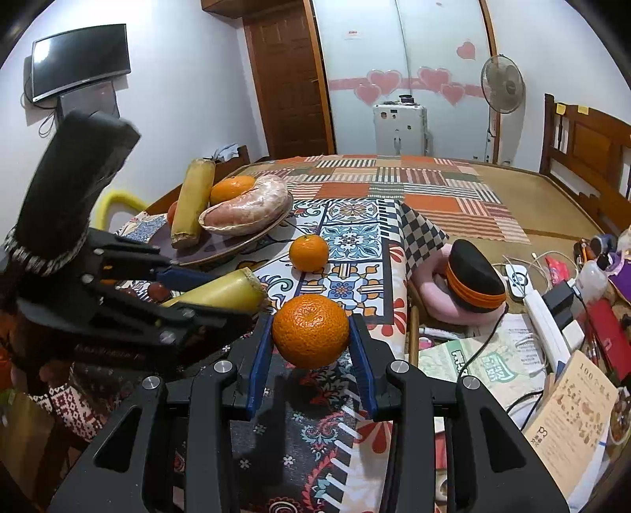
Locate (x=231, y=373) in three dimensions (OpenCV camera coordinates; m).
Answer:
(-0.026, 0.038, 0.074)

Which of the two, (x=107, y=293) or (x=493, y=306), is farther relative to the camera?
(x=493, y=306)

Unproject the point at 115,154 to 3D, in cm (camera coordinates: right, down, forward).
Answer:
(-10.2, -5.7, 8.9)

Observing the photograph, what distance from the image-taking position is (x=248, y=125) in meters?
2.481

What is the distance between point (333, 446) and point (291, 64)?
2.998 metres

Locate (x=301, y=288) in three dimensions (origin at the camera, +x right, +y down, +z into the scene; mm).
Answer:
(-6, 21, 197)

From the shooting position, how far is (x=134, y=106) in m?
1.064

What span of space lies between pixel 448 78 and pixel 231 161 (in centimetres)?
181.1

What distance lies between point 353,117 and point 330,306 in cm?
213.5

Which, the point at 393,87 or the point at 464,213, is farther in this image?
the point at 393,87

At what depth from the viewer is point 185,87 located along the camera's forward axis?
145.5cm

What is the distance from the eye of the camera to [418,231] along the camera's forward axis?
0.327m

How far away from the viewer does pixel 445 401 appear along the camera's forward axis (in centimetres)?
6.1

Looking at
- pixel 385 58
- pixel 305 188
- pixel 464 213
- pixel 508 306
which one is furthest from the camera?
pixel 385 58

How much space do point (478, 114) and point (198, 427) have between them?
7.655ft

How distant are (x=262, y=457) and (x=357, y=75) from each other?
2236mm

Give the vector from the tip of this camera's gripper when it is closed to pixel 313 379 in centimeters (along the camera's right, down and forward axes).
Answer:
(0.2, 3.2, 0.3)

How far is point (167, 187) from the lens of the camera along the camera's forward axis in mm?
1526

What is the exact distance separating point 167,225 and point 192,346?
25.5 centimetres

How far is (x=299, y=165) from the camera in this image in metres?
1.206

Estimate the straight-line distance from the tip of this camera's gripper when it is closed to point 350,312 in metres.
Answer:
0.048

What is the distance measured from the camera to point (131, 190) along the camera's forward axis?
3.999ft

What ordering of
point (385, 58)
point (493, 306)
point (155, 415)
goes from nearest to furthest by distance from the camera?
point (155, 415)
point (493, 306)
point (385, 58)

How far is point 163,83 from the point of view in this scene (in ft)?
4.026

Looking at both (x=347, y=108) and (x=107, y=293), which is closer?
(x=107, y=293)

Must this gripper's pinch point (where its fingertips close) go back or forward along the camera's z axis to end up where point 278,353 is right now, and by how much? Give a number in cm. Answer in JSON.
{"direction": "forward", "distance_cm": 2.0}

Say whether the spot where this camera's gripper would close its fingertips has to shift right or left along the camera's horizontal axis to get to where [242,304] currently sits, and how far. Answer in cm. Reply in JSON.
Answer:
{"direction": "left", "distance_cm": 4.5}
